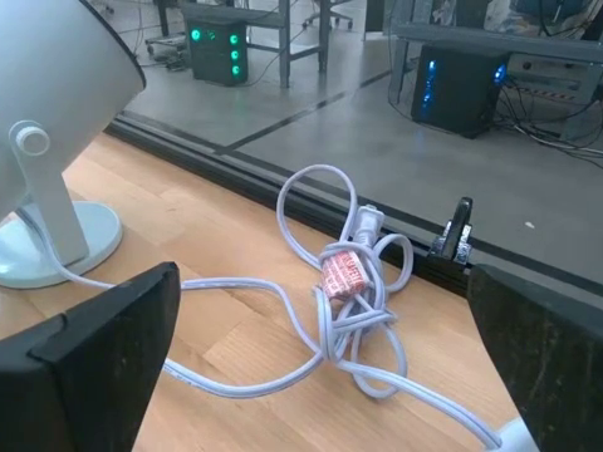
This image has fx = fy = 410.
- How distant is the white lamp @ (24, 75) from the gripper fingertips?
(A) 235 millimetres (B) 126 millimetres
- A
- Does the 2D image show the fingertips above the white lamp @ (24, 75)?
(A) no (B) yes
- A
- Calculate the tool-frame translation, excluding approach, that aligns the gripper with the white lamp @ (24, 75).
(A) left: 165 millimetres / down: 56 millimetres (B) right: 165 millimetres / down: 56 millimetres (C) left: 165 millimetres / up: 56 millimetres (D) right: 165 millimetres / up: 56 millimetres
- C
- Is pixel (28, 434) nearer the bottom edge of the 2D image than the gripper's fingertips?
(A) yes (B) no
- A
